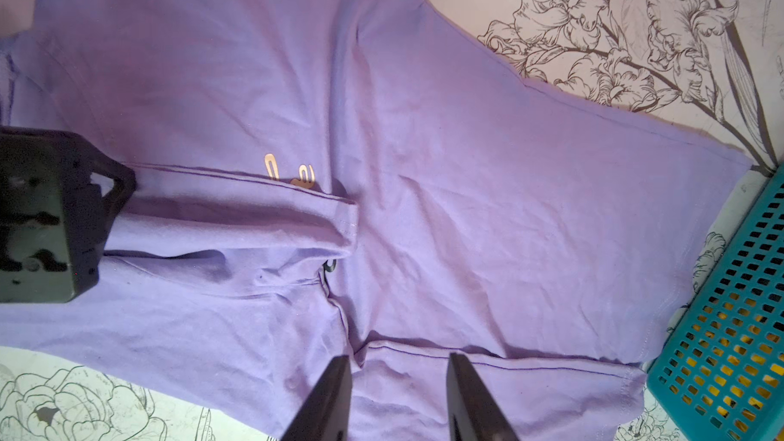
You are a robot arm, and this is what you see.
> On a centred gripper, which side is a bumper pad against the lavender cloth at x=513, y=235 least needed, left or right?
left
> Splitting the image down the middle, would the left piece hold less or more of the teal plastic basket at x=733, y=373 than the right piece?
less
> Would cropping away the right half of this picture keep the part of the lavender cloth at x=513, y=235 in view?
no
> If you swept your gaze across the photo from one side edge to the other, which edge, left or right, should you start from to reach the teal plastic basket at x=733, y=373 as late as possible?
left
